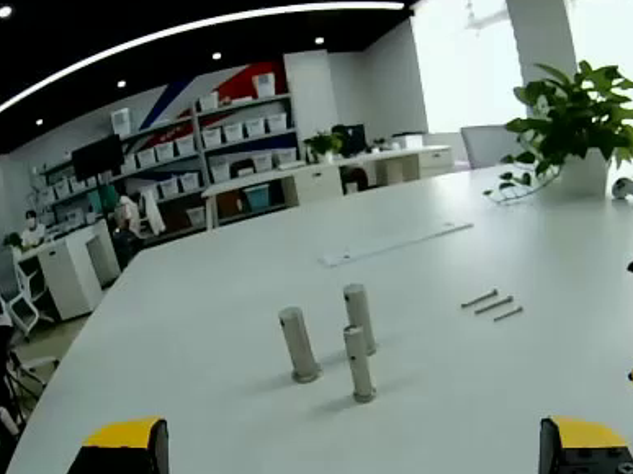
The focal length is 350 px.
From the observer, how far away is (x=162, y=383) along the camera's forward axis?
0.312m

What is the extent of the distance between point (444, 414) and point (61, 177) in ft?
19.608

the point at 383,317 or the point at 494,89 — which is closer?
the point at 383,317

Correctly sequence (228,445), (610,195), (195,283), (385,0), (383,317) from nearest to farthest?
(228,445), (383,317), (195,283), (610,195), (385,0)

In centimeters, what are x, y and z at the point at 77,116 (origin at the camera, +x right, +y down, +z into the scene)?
(-389.5, -204.3, 444.3)

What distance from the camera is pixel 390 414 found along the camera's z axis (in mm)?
222

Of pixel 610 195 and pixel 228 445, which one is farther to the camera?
pixel 610 195

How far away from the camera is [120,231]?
3.675 m

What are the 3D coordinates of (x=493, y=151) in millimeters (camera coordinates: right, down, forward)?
(920, -476, 1637)

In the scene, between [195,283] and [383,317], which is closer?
[383,317]

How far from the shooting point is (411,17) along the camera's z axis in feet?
13.407

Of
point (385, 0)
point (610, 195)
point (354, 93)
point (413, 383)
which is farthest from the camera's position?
point (354, 93)

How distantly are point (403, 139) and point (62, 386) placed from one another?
4.002 metres

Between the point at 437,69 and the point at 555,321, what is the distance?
448.4 cm

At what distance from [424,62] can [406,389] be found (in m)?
4.824

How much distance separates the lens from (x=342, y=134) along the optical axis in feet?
12.532

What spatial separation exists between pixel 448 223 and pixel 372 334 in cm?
42.0

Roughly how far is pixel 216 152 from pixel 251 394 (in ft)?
16.890

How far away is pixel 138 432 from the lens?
80 mm

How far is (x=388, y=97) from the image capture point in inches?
206.73

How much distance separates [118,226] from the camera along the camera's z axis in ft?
12.136

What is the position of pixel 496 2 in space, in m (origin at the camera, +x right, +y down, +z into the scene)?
(1.727, -2.459, 2.591)

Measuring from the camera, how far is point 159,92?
195.12 inches
